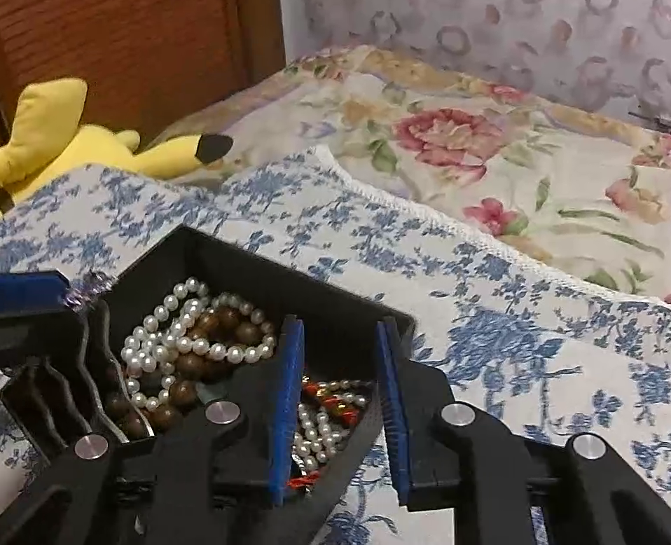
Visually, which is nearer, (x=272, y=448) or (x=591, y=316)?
(x=272, y=448)

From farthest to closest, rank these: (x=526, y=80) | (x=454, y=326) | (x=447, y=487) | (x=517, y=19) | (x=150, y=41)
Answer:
(x=526, y=80)
(x=517, y=19)
(x=150, y=41)
(x=454, y=326)
(x=447, y=487)

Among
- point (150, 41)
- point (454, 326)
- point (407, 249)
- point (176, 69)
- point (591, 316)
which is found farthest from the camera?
point (176, 69)

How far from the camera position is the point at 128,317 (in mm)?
194

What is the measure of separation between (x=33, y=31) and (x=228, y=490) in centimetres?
92.0

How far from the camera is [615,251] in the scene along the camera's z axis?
0.63 m

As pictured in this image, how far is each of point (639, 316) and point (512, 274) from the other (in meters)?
0.20

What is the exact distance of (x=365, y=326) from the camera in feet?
0.57

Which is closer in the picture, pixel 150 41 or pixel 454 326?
pixel 454 326

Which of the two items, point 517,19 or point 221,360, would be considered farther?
point 517,19

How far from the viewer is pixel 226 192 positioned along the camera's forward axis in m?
0.65

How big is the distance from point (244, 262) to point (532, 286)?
19.53 inches

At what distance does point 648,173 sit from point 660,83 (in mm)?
984

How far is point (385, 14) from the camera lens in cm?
173.4

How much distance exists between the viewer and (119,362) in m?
0.19

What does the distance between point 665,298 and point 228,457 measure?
72.2 cm

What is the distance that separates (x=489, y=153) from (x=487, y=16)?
3.583ft

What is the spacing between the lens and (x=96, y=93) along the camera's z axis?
2.595 ft

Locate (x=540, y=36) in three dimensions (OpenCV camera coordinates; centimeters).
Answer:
(86.9, -96.8, 146.7)

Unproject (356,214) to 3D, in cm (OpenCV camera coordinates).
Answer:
(3.1, -8.6, 64.4)

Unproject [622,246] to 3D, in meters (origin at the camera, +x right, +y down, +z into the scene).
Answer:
(0.504, -0.032, 0.639)

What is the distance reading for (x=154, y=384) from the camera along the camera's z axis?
0.614 ft

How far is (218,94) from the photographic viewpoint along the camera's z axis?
1.14 metres
